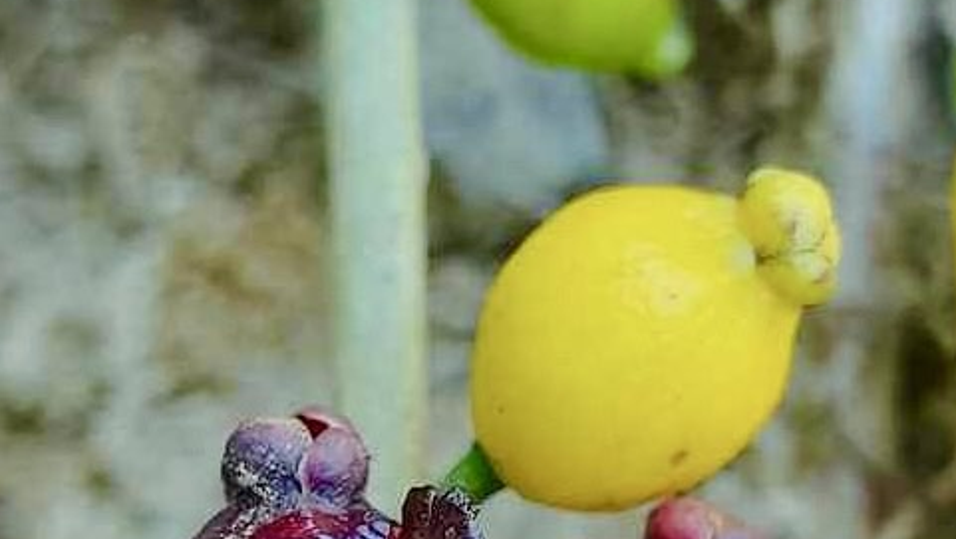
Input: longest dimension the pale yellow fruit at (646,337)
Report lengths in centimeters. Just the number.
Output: 1.5
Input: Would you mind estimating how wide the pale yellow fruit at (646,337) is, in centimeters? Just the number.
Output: 1.1
